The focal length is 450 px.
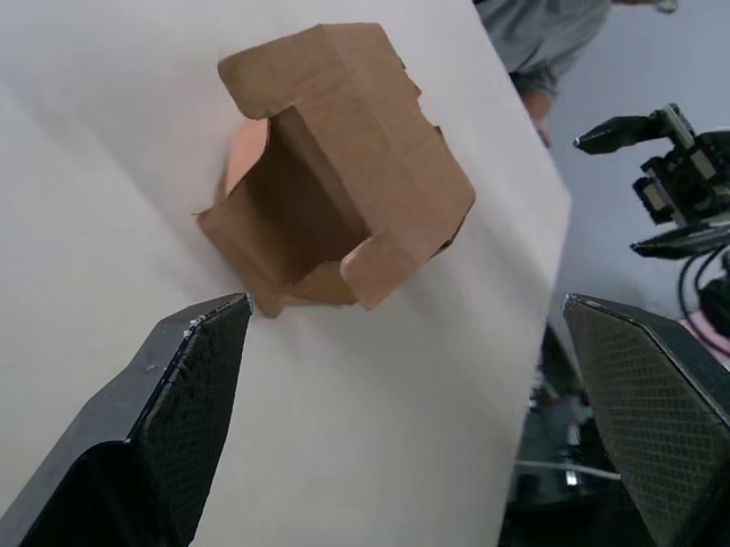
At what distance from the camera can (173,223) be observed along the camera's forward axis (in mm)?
165

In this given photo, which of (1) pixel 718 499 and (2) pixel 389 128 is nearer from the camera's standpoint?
(1) pixel 718 499

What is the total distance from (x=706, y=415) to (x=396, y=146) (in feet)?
0.50

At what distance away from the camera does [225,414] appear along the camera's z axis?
0.273 ft

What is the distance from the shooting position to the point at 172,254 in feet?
0.53

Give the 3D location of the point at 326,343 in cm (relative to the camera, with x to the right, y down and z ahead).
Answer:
(-1.5, 3.2, 19.6)

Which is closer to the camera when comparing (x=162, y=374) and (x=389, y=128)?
(x=162, y=374)

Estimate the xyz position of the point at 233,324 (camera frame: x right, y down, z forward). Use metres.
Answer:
(-0.024, 0.010, 0.084)

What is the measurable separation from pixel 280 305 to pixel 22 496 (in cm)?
13.4

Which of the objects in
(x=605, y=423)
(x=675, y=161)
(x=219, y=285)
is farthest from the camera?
(x=675, y=161)

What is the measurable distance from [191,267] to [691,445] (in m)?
0.15

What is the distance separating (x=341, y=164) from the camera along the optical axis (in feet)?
0.58

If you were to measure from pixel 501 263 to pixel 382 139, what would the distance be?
0.23 metres

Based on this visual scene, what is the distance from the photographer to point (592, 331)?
0.09 metres

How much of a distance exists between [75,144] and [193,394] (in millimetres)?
122

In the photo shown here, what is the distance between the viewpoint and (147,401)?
59 mm

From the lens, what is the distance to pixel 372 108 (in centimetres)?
18.4

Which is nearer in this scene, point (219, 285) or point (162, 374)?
point (162, 374)

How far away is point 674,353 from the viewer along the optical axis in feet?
0.22

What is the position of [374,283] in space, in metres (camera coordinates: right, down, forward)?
(0.005, 0.005, 0.180)

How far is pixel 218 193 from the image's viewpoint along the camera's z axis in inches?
7.13

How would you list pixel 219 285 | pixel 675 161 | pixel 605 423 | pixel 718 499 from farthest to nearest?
pixel 675 161
pixel 219 285
pixel 605 423
pixel 718 499
